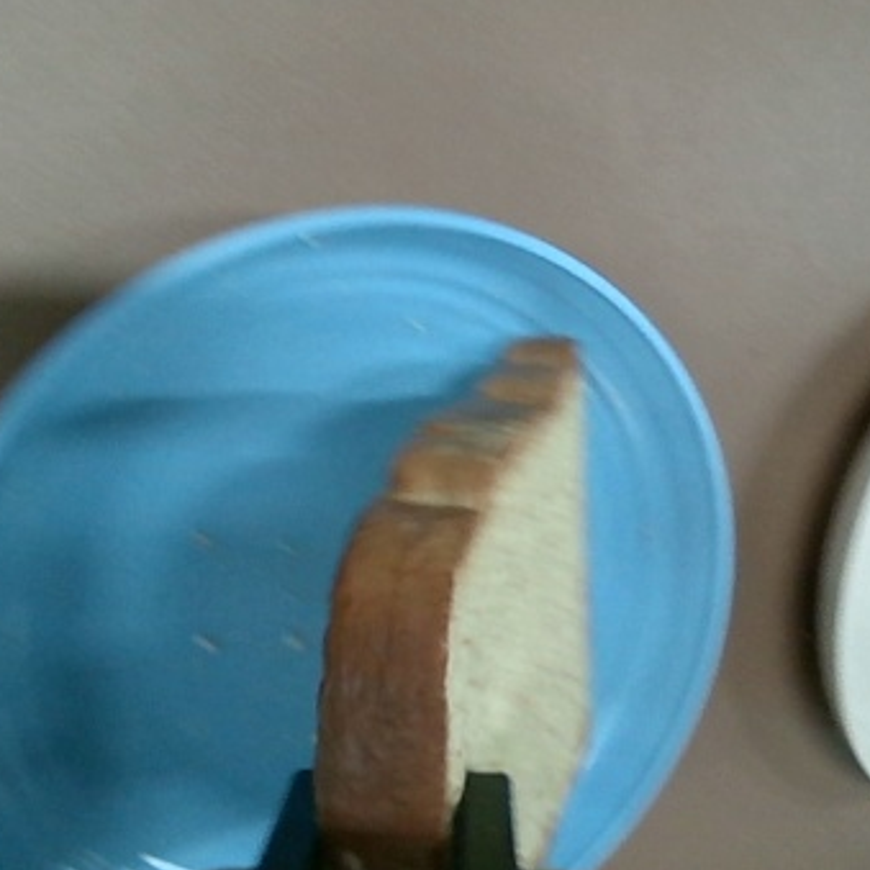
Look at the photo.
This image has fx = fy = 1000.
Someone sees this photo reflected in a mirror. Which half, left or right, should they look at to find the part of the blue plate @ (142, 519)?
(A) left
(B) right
B
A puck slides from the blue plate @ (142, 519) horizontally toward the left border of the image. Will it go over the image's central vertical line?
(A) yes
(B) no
B
